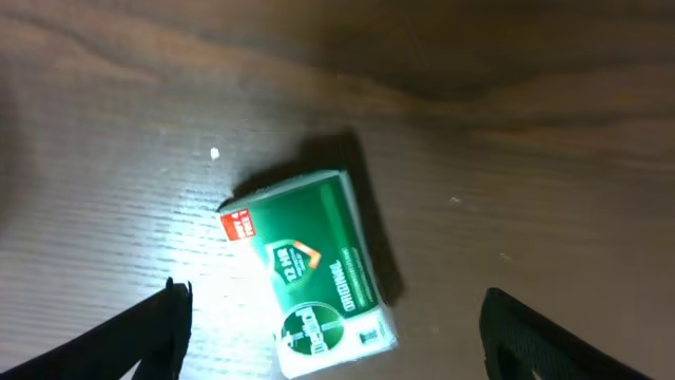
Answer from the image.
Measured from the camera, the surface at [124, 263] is 166 millimetres away.
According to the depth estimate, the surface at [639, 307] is 190 millimetres from the camera.
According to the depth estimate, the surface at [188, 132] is 152 millimetres from the camera.
